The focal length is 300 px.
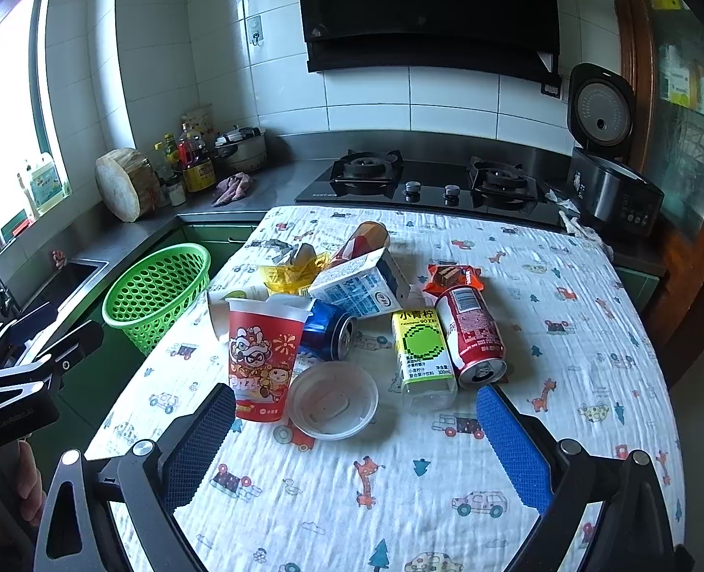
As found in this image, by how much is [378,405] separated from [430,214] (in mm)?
473

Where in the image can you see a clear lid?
(333, 400)

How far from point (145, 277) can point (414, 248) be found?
0.619m

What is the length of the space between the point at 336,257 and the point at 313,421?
0.212 metres

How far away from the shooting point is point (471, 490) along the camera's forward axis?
0.691ft

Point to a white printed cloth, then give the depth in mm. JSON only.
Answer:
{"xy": [402, 504], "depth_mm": 211}

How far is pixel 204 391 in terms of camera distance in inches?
12.71

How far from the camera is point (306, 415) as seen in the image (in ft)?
0.945

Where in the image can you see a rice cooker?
(609, 178)

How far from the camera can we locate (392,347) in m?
0.358

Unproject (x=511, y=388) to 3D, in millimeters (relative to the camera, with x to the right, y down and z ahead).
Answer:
(185, 115, 291)

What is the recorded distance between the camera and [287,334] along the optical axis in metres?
0.272

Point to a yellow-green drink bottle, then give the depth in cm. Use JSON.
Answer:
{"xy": [421, 355], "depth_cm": 29.0}

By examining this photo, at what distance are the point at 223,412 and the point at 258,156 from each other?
118.7cm

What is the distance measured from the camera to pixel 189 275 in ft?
2.127

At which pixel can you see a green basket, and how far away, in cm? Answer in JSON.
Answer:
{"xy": [159, 295], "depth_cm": 63.5}

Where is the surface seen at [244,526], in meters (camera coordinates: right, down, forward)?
(-0.102, 0.223, 0.195)

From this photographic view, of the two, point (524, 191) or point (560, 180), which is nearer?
point (524, 191)

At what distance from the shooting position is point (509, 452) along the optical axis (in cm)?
7.7

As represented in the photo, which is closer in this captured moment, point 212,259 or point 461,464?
point 461,464

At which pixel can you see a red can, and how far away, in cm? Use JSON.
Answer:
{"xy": [472, 334], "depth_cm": 28.4}

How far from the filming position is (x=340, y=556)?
0.174m
